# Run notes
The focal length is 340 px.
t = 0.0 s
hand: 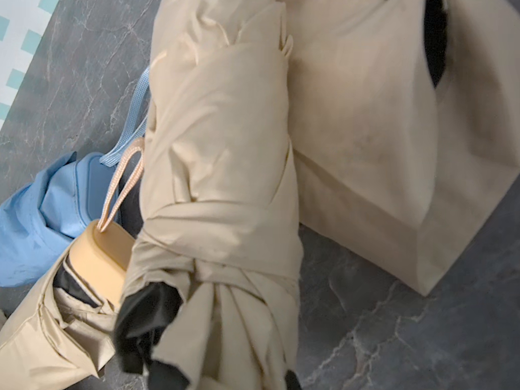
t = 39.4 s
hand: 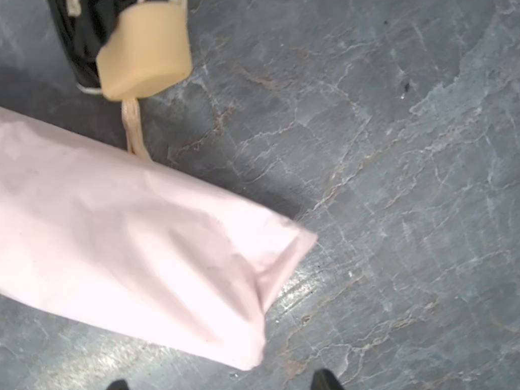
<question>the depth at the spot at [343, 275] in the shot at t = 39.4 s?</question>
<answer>8.1 in.</answer>
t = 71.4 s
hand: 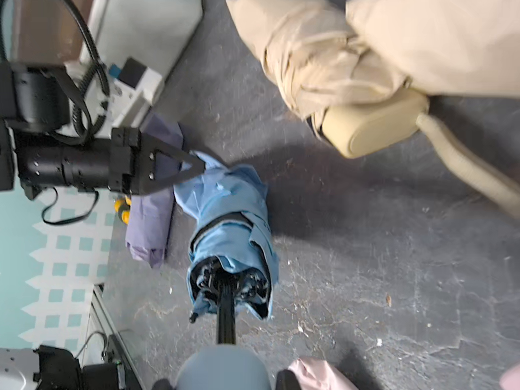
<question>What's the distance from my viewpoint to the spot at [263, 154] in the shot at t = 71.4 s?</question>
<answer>13.1 in.</answer>
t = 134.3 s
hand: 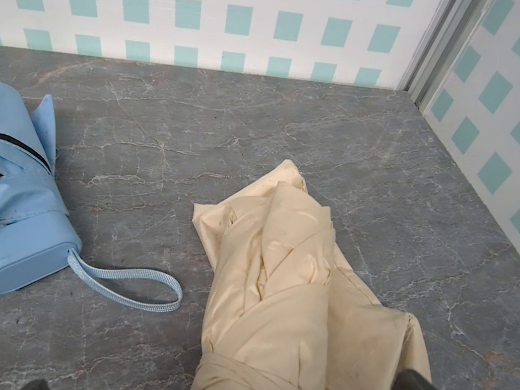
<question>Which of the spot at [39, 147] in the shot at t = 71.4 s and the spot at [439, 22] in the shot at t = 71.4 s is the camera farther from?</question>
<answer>The spot at [39, 147] in the shot at t = 71.4 s.</answer>
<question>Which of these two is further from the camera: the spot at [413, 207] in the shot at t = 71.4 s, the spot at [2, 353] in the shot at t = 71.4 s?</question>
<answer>The spot at [2, 353] in the shot at t = 71.4 s.</answer>
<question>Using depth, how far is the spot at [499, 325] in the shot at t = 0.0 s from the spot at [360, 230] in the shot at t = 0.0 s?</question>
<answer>1.8 in.</answer>
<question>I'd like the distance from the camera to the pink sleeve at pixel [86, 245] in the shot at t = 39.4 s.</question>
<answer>6.0 in.</answer>
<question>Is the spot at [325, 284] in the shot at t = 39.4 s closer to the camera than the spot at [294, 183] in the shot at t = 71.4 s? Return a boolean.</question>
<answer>True</answer>
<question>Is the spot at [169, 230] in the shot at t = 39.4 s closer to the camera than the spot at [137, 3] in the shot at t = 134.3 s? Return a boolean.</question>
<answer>True</answer>
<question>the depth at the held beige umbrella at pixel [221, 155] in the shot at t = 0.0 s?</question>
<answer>3.9 in.</answer>
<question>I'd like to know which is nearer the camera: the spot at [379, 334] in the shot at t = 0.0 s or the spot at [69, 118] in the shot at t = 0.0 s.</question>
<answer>The spot at [379, 334] in the shot at t = 0.0 s.</answer>
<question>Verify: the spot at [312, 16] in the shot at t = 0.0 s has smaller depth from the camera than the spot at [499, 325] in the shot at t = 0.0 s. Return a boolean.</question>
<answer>False</answer>
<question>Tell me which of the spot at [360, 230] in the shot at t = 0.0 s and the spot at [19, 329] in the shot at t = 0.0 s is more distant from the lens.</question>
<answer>The spot at [19, 329] in the shot at t = 0.0 s.</answer>
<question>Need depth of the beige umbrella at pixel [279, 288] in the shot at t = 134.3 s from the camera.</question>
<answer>6.3 in.</answer>
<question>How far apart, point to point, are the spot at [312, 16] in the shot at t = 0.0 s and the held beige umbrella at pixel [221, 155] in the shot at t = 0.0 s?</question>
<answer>3.0 in.</answer>
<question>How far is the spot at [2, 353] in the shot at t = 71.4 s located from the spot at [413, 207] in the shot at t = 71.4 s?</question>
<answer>20.5 in.</answer>
